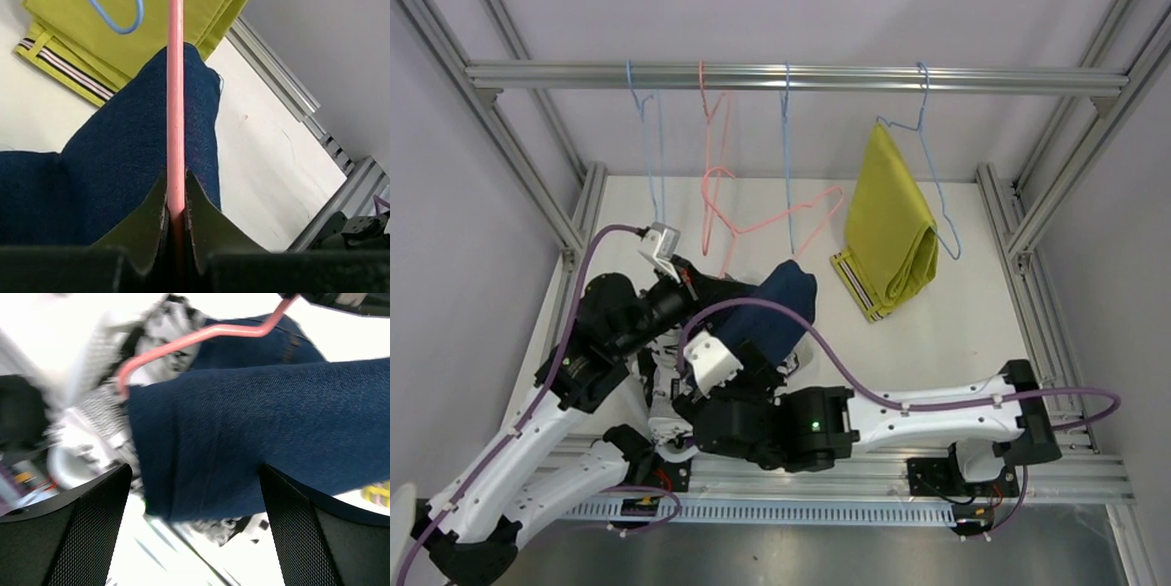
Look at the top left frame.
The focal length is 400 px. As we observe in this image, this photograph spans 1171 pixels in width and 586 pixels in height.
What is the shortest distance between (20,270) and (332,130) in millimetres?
883

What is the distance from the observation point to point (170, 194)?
11.6 cm

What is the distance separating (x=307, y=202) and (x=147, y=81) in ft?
1.734

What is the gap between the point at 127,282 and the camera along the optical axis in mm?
43

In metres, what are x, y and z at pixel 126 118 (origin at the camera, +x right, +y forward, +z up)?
(-0.036, 0.209, 0.015)

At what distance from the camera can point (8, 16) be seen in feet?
1.790

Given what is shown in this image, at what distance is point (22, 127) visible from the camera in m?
0.477

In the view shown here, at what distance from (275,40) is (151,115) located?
2.331 feet

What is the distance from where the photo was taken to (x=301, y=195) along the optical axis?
0.678m

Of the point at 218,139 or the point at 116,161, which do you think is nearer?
the point at 116,161

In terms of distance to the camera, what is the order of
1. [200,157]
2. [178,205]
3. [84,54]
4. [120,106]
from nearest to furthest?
[178,205] < [200,157] < [120,106] < [84,54]

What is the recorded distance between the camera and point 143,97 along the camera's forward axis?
206mm

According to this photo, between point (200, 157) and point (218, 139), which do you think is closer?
point (200, 157)

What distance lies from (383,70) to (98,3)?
21.24 inches

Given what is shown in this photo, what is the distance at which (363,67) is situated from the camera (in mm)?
767

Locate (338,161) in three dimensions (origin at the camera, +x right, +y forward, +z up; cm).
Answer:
(28.7, 81.2, -2.9)

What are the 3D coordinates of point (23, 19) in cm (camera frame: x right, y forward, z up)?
(-24.7, 55.6, 18.3)

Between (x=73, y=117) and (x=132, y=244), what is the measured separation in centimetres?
46.8

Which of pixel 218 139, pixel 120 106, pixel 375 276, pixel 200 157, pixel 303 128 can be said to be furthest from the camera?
pixel 303 128

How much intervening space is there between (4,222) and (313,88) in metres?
0.723

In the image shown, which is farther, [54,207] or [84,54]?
[84,54]

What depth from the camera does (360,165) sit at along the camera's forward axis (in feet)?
2.686

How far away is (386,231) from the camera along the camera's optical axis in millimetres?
505
